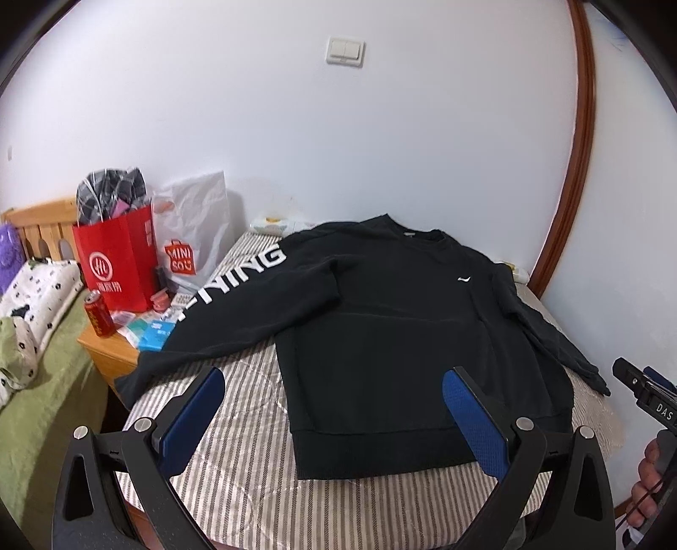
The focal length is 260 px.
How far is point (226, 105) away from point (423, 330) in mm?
712

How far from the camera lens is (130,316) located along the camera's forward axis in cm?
54.1

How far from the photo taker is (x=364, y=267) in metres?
0.582

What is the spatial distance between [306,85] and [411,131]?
0.295 meters

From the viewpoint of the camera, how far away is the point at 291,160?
604mm

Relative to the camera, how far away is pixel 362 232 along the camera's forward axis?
25.55 inches

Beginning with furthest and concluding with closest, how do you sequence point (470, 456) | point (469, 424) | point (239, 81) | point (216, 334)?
point (239, 81) > point (216, 334) > point (470, 456) > point (469, 424)

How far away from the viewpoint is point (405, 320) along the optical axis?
0.437 metres

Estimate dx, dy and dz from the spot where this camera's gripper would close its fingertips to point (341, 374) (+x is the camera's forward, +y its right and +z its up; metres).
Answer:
(0.205, 0.009, -0.072)

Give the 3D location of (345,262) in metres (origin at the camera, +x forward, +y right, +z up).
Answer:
(0.566, 0.025, 0.069)

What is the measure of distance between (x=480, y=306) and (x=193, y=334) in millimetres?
569

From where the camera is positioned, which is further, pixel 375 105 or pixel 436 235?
pixel 436 235

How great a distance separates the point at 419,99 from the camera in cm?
50.8

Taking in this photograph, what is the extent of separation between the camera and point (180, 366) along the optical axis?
294mm

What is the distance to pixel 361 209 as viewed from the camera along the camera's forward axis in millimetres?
679

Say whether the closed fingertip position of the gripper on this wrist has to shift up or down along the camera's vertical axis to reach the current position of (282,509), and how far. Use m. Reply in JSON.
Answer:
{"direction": "down", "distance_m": 0.168}

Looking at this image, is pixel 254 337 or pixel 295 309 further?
pixel 295 309

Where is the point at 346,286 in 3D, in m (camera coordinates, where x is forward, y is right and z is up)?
(0.511, 0.024, 0.016)

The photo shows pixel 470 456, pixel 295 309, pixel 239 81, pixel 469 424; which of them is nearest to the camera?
pixel 469 424

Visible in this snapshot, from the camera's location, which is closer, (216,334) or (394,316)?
(216,334)

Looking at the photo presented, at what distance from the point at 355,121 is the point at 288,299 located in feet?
1.569

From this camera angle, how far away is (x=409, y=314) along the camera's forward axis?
0.462m

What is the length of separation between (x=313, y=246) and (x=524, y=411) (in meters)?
0.547

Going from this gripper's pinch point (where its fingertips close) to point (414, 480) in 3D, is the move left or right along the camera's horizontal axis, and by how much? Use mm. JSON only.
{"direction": "right", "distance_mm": 85}

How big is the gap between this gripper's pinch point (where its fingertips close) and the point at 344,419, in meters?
0.184

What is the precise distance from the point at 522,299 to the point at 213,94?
3.354ft

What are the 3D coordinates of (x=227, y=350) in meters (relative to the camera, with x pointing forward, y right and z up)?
(0.329, -0.147, -0.077)
